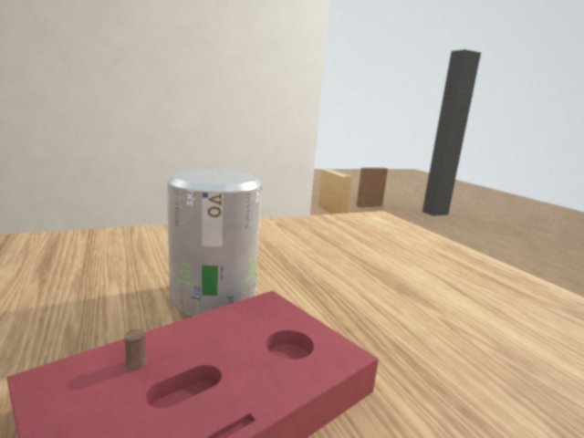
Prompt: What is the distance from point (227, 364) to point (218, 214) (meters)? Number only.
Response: 0.105

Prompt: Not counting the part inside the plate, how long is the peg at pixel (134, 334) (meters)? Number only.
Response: 0.019

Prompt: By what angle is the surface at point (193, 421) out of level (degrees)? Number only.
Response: 0

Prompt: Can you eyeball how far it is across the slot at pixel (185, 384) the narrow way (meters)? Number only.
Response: 0.019

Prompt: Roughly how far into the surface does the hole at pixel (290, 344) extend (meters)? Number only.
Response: 0.011

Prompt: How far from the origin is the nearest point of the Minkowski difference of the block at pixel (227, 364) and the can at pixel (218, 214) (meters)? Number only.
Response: 0.014

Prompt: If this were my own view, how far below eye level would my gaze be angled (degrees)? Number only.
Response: 17

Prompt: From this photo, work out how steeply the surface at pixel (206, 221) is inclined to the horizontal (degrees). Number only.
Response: 90

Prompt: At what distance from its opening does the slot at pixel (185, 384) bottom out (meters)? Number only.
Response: 0.011

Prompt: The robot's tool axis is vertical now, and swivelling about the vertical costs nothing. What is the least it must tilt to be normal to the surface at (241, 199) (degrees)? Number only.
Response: 90

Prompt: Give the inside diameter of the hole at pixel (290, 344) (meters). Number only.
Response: 0.030

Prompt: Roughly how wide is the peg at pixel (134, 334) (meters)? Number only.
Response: 0.010

